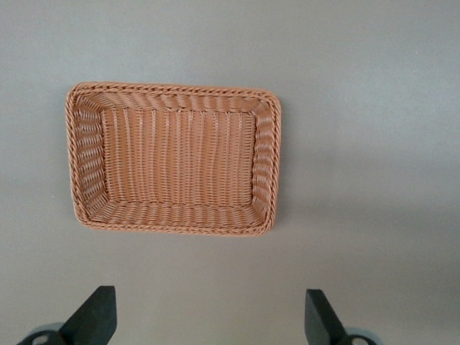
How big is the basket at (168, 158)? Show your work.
Actual span ≈ 34.5 cm
Opposite edges: (69, 154), (278, 163)
Apparent span = √((278 − 69)² + (163 − 154)²) = 209 px
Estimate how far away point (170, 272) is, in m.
0.636
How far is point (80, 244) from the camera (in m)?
0.622
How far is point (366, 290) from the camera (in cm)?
64.7
